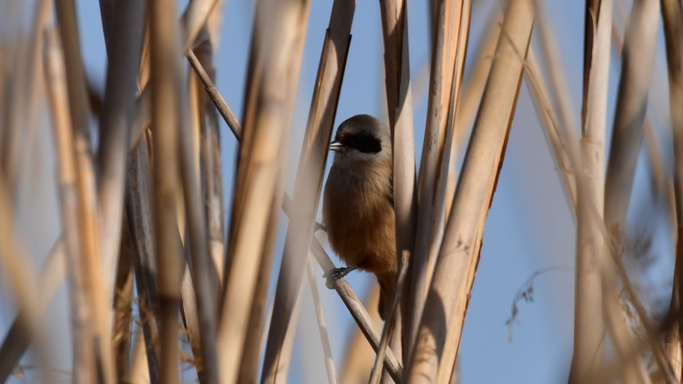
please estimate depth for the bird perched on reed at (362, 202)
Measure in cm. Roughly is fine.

54 cm

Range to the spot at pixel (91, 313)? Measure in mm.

296 mm

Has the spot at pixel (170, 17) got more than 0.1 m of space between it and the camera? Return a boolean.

true

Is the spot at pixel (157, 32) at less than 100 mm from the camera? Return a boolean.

false

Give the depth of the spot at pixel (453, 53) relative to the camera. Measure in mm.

335 mm

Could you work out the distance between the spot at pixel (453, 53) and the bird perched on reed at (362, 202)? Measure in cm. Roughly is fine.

21 cm

